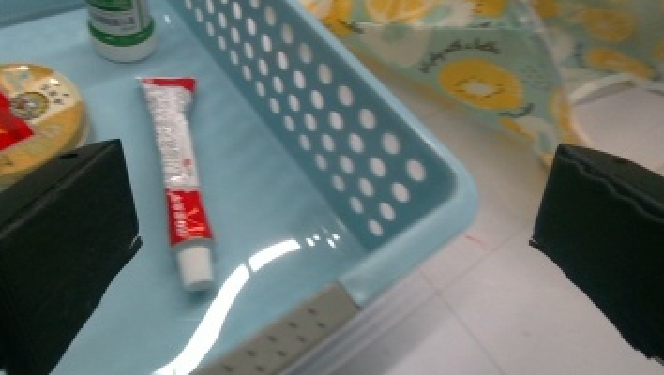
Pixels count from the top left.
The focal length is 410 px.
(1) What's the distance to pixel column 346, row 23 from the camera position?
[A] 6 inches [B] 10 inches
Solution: [B] 10 inches
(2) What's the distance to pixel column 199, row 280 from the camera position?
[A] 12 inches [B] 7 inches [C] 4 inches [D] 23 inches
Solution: [B] 7 inches
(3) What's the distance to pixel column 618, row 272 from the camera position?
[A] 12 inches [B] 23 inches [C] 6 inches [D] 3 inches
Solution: [D] 3 inches
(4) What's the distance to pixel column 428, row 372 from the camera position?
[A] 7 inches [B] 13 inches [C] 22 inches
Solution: [A] 7 inches
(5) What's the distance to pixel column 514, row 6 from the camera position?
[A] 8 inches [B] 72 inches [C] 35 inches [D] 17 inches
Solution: [A] 8 inches
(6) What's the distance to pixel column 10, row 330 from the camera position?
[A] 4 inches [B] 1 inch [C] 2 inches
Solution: [C] 2 inches
